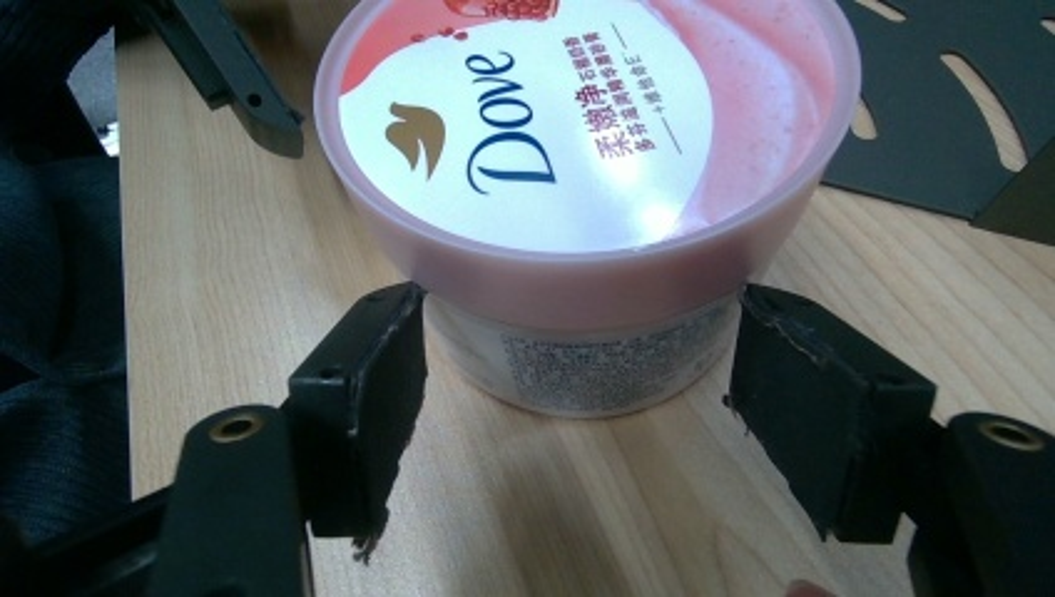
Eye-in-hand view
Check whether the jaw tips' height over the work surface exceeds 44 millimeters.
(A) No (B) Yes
(A) No
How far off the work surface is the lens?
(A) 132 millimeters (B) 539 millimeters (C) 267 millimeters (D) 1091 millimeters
(A) 132 millimeters
